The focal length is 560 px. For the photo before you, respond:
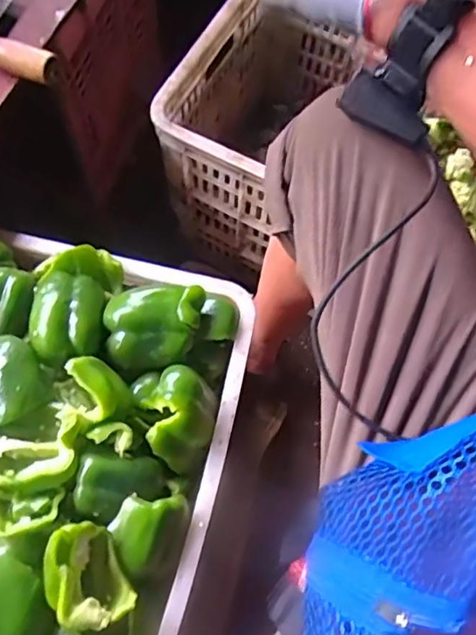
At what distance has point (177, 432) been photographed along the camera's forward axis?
509mm

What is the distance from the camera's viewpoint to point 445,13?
380 mm

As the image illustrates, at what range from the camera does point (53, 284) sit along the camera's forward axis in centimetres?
55.2

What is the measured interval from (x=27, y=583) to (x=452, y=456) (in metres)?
0.353

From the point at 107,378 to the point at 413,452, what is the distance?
0.963 feet

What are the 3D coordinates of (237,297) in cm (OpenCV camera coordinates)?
(-0.1, -1.9, 59.7)

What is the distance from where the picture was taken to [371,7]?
0.401 meters

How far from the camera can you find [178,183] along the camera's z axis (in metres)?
0.793

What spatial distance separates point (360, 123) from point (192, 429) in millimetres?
296

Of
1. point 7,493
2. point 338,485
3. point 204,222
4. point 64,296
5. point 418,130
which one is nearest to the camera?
point 338,485

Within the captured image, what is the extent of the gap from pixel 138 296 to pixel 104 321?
44mm

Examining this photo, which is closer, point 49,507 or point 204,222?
point 49,507

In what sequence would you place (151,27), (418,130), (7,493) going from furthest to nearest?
(151,27) > (7,493) > (418,130)

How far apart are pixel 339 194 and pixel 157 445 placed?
0.265 metres

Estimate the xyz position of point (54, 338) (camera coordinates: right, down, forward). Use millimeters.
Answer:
(-174, 21, 523)

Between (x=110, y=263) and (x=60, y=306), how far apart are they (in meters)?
0.082

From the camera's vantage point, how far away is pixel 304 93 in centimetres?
103.8

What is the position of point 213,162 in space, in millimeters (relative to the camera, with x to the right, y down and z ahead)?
(-30, -184, 689)

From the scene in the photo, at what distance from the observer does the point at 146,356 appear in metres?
0.549

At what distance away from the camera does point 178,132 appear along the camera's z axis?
26.84 inches

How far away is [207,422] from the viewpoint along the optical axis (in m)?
0.533

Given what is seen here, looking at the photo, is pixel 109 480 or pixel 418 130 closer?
pixel 418 130

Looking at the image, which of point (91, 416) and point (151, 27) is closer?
point (91, 416)
